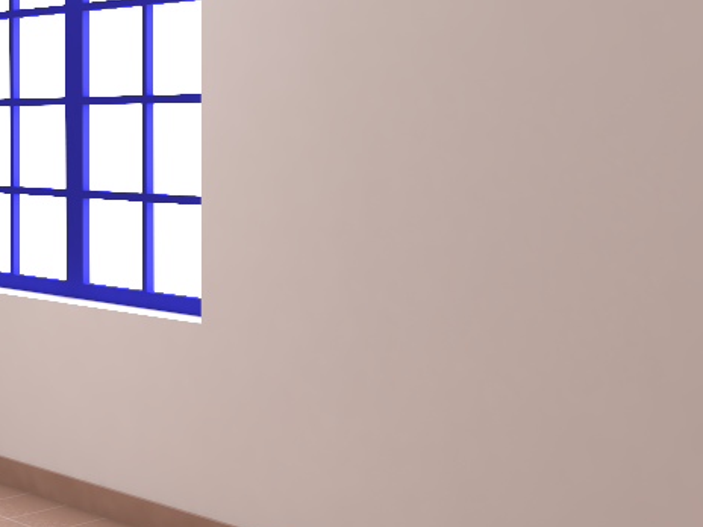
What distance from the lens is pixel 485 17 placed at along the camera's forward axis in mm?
3411

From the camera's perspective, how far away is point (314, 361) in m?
3.97

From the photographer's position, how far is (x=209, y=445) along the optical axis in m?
4.35

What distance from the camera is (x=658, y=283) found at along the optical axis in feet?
10.1

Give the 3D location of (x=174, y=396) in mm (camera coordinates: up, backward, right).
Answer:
(-423, -4465, -563)

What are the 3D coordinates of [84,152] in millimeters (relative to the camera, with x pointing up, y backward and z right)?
(405, -4939, -956)

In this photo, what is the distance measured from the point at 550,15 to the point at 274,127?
1071 millimetres

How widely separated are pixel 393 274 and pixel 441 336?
237 mm

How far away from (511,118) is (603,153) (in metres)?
0.30

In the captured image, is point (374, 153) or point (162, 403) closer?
point (374, 153)

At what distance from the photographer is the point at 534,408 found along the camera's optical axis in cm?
339

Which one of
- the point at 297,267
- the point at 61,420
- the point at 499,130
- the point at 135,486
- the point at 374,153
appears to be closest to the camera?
the point at 499,130

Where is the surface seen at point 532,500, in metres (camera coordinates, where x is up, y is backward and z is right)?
(-0.60, -3.41, 0.46)

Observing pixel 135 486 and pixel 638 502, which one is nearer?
pixel 638 502

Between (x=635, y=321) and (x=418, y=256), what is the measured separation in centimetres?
71

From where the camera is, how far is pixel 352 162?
3.80 meters

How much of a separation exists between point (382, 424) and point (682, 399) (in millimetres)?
991

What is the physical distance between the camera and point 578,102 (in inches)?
127

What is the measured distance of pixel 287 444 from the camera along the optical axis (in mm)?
4082

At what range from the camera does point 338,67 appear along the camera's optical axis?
382 centimetres

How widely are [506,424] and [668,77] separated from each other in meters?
1.00

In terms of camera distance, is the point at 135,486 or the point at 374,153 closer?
the point at 374,153

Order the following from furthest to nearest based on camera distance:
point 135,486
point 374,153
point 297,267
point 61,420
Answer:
1. point 61,420
2. point 135,486
3. point 297,267
4. point 374,153
